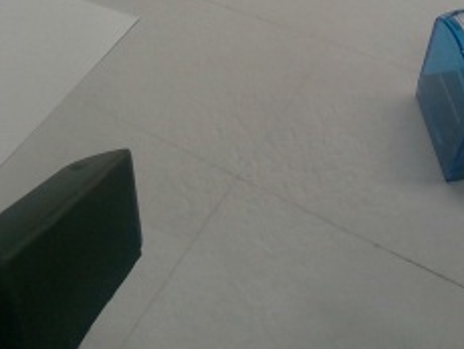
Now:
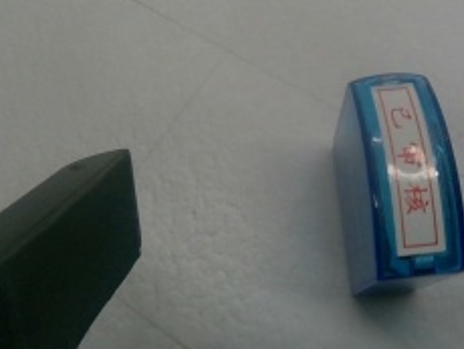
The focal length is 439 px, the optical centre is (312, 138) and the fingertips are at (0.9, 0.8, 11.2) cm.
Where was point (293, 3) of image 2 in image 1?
[370, 10]
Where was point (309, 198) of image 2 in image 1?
[404, 126]
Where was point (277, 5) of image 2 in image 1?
[359, 12]
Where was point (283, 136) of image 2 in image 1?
[378, 90]
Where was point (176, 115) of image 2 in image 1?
[300, 84]
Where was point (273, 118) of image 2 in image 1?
[369, 80]
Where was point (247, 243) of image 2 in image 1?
[364, 156]
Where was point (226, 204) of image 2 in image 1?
[346, 134]
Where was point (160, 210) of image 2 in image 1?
[299, 142]
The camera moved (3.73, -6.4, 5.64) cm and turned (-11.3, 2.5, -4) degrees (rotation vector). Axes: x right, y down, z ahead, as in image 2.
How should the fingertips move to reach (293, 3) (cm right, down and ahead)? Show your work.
In image 1: (370, 10)
Lens distortion: small
Without the rotation = (370, 10) rotated by (11.3, -2.5, 4) degrees = (367, -86)
Parallax in y = -86 − 3 = -89 px
Pixels from centre = -86 − 138 = -224 px
Depth = (focal length × move down − pixels from centre × move ahead) / parallax = (439 × (-6.4) − (-224) × 5.64) / (-89) = (-2809.6 − (-1263.36)) / (-89) = -1546.24 / (-89) = 17.4 cm
Right of the camera = (x − centre x) × depth / focal length = (293 − 312) × 17.4 / 439 = -0.8 cm
Down from the camera = (y − centre y) × depth / focal length = (3 − 138) × 17.4 / 439 = -5.4 cm
From the fingertips = (right, down, depth) − fingertips = (-0.8, -5.4, 17.4) − (0.9, 0.8, 11.2) = (-1.7, -6.2, 6.2) cm
If I closed now, would that point be between the fingertips? no
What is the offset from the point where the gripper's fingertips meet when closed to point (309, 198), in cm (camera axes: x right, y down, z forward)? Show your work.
In image 1: (404, 126)
Lens distortion: small
Without the rotation = (404, 126) rotated by (11.3, -2.5, 4) degrees = (390, 44)
Parallax in y = 44 − 198 = -154 px
Pixels from centre = 44 − 138 = -94 px
Depth = (focal length × move down − pixels from centre × move ahead) / parallax = (439 × (-6.4) − (-94) × 5.64) / (-154) = (-2809.6 − (-530.16)) / (-154) = -2279.44 / (-154) = 14.8 cm
Right of the camera = (x − centre x) × depth / focal length = (309 − 312) × 14.8 / 439 = -0.1 cm
Down from the camera = (y − centre y) × depth / focal length = (198 − 138) × 14.8 / 439 = 2.0 cm
From the fingertips = (right, down, depth) − fingertips = (-0.1, 2.0, 14.8) − (0.9, 0.8, 11.2) = (-1.0, 1.2, 3.6) cm
If I closed now, would that point be between the fingertips? no
